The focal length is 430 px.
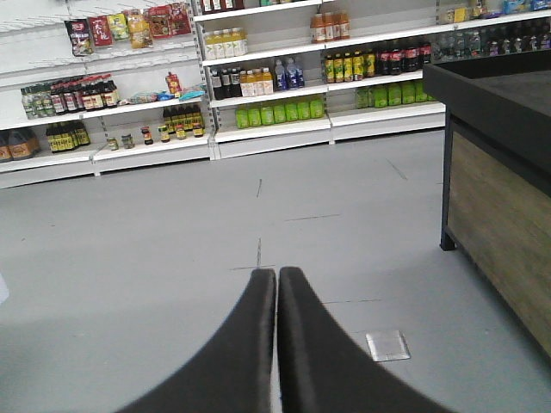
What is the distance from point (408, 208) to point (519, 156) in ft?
3.423

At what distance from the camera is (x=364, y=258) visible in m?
1.781

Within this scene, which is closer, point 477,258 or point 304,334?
point 304,334

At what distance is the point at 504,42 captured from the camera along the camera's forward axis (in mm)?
3017

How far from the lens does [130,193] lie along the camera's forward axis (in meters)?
2.863

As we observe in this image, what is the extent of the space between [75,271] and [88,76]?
1.982 m

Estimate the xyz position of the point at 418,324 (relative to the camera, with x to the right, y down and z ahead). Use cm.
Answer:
(47.5, 42.8, 139.8)

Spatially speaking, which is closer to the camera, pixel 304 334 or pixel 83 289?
pixel 304 334

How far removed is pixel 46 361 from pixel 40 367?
27 mm

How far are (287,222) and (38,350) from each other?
118.4 cm

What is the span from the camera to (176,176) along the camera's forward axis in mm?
3035

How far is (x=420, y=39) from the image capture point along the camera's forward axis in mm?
3259

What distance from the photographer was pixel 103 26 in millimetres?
3221

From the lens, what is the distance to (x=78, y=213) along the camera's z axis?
2.661m

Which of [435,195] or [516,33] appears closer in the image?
[435,195]

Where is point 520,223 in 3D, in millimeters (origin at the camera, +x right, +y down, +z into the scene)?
(657, 79, 1140)

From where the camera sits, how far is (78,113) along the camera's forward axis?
3234mm

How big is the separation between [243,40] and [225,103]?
46.2 centimetres

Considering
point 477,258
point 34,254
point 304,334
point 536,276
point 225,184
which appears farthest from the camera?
point 225,184

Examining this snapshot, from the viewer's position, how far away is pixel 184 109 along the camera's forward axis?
11.305 feet

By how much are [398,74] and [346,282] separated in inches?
80.11

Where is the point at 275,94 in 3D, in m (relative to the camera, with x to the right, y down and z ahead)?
(0.021, -0.736, 3.150)

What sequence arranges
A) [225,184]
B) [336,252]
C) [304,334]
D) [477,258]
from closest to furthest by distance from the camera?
[304,334] < [477,258] < [336,252] < [225,184]
